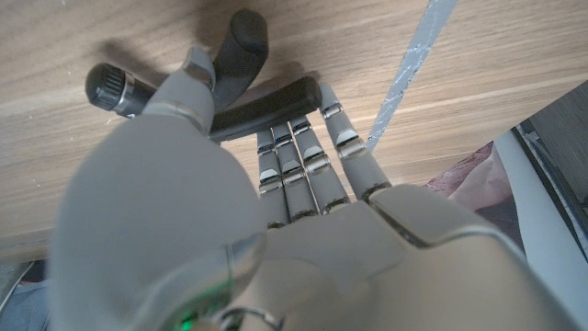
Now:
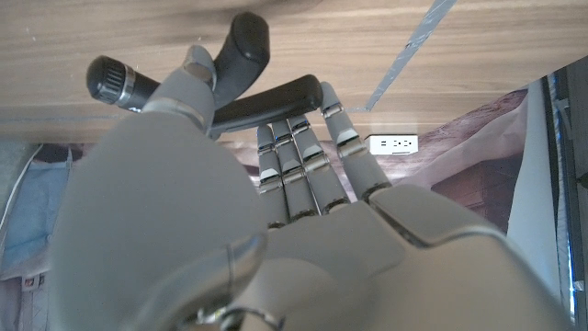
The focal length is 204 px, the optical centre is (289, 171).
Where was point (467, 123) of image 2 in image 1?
[450, 175]
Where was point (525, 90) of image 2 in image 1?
[492, 141]
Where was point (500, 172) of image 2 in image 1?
[498, 218]
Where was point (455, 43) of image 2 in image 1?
[410, 130]
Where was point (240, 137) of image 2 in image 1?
hidden
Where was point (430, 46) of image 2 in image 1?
[389, 135]
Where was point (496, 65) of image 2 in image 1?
[452, 137]
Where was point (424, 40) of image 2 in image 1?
[383, 132]
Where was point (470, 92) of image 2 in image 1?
[440, 156]
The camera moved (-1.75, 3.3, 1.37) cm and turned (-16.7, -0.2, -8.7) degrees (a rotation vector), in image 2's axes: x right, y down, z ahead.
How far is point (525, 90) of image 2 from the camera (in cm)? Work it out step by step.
Same point in image 1: (492, 141)
Lens distortion: small, but non-square pixels can throw off triangulation
Depth by eye ~ 49.2 cm
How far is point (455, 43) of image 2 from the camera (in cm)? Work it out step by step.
Same point in image 1: (410, 130)
Lens distortion: small, but non-square pixels can throw off triangulation
Depth by eye ~ 23.2 cm
